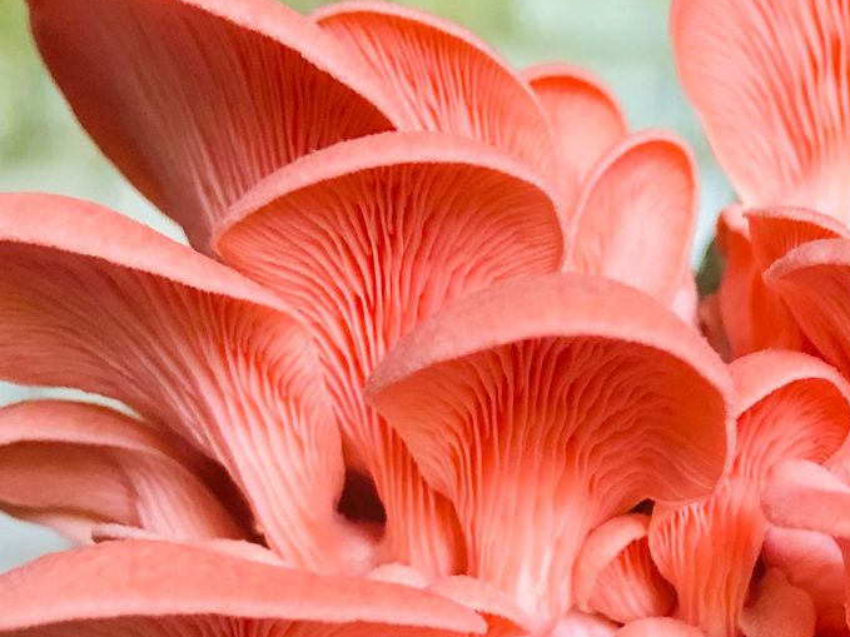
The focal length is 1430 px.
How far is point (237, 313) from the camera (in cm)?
18.8
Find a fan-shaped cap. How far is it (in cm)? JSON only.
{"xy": [388, 279], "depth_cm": 19.8}
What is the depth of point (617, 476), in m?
0.200
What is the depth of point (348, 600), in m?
0.167
